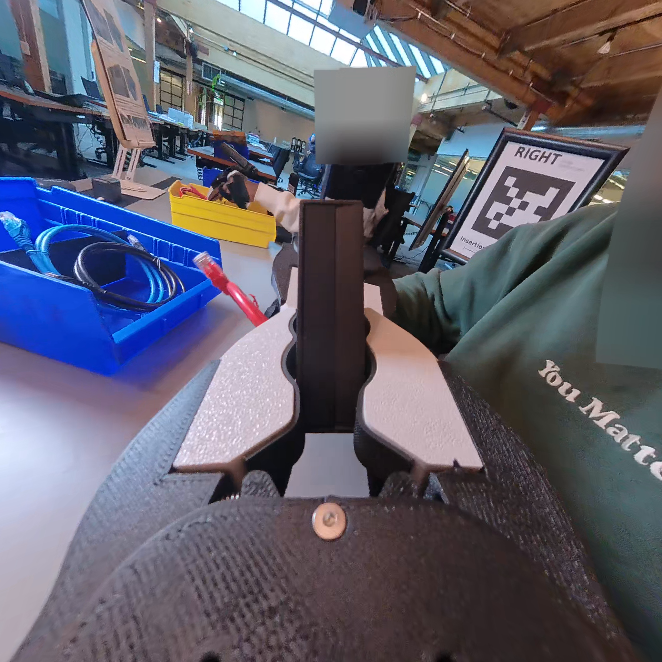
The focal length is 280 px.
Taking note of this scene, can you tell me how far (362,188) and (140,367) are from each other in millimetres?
288

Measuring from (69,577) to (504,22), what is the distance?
6171 millimetres

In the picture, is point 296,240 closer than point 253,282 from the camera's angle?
Yes

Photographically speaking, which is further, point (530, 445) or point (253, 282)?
point (253, 282)

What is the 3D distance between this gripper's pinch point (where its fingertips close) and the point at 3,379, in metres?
0.311

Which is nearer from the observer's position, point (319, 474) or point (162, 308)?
point (319, 474)

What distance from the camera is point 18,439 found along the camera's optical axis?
210mm

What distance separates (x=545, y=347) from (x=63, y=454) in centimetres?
42.3

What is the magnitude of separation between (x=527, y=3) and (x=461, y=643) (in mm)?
5795

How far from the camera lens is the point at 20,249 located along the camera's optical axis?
0.935ft

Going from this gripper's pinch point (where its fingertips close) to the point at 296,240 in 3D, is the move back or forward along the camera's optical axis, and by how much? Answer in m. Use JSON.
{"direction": "forward", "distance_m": 0.078}

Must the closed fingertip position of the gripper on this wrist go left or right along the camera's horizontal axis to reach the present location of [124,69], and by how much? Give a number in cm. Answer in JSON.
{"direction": "left", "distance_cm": 64.5}

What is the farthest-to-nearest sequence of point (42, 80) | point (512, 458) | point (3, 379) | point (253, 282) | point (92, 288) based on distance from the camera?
point (42, 80) > point (253, 282) > point (92, 288) > point (3, 379) > point (512, 458)

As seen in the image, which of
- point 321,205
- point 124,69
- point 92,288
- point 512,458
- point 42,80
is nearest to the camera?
point 512,458

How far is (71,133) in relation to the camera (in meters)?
2.977

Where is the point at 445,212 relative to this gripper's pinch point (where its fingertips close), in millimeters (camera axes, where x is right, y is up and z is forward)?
(392, 394, 803)

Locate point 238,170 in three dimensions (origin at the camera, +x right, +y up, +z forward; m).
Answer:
(-0.264, 0.459, 0.793)

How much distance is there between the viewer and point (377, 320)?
0.382 feet

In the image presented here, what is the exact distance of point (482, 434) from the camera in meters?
0.070

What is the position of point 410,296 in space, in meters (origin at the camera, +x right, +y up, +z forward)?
(0.125, 0.055, 0.439)

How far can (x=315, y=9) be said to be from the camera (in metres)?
4.640

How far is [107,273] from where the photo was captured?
39.6cm

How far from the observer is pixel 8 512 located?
175 millimetres

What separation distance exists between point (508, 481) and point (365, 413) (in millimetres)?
34

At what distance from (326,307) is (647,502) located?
0.826 ft

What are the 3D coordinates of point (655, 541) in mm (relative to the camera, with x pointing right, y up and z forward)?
(199, -129, 170)

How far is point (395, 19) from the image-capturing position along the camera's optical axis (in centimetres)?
383.2
